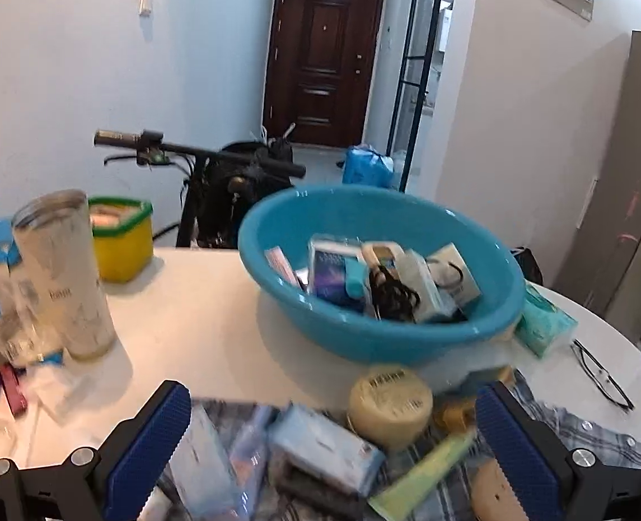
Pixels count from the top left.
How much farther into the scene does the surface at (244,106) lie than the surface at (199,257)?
The gap is 2343 mm.

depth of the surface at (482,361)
Its depth is about 374 mm.

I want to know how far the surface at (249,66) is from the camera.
Its depth is about 2682 mm.

